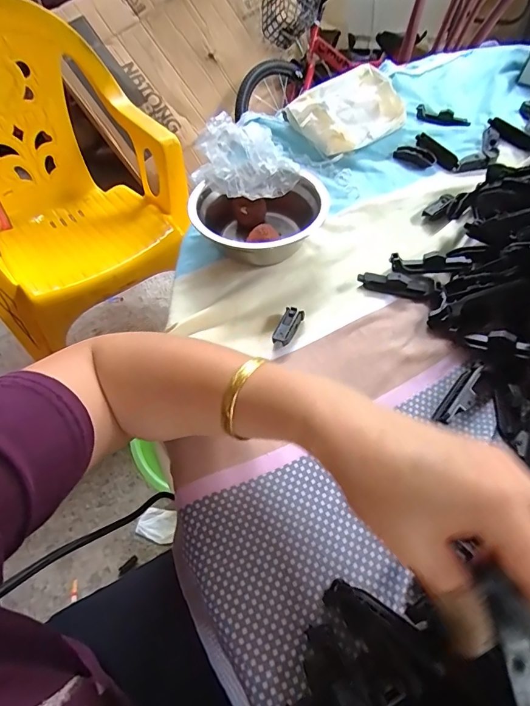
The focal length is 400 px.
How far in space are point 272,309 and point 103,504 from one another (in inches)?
36.39

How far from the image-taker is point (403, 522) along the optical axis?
0.576ft

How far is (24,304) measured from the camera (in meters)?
0.99

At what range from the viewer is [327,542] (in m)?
0.27

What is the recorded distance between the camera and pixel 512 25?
2.02m

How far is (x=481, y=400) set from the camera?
1.081 feet

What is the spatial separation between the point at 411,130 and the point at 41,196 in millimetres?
1101

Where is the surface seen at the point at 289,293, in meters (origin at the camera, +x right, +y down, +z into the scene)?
(0.024, -0.057, 0.391)

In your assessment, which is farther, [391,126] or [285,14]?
[285,14]

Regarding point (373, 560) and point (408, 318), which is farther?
point (408, 318)

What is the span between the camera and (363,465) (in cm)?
18.2

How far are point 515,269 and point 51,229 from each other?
122.5 cm

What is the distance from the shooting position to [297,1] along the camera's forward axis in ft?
5.68

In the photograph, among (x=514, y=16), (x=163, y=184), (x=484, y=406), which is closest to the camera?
(x=484, y=406)

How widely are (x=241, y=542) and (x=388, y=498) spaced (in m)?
0.13

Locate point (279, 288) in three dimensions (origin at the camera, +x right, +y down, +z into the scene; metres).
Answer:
(0.014, -0.063, 0.393)

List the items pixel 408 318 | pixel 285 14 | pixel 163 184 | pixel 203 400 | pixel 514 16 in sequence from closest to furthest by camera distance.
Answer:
pixel 203 400, pixel 408 318, pixel 163 184, pixel 285 14, pixel 514 16

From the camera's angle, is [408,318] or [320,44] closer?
[408,318]

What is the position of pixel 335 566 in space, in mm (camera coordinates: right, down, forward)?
(45, 137, 259)

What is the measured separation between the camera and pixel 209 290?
15.83 inches

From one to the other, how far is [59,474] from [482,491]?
0.764ft

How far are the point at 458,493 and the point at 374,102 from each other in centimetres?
54.5

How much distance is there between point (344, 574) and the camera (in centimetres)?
25.7
